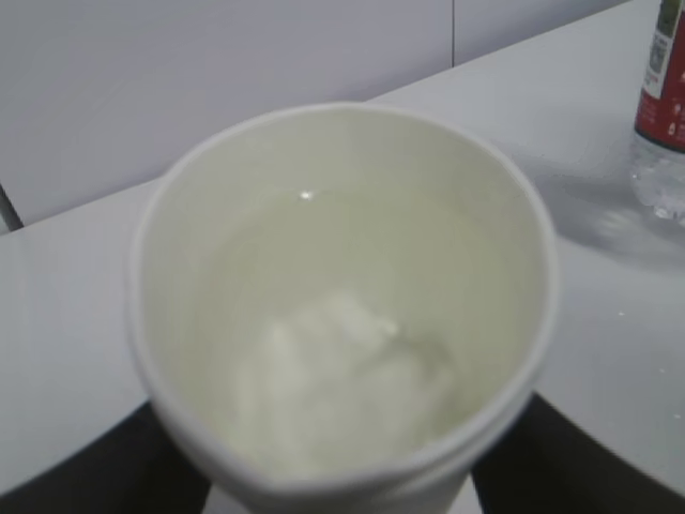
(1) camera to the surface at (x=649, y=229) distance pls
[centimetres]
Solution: ~27.4cm.
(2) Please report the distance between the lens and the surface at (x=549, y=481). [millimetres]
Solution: ~78mm.
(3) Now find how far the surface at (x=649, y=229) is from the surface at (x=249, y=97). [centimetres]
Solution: ~29.1cm.
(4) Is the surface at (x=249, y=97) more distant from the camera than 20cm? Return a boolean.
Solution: True
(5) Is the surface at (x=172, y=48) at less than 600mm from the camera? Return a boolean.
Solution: True
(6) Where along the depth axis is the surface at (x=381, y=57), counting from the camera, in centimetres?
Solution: ~47.3cm.
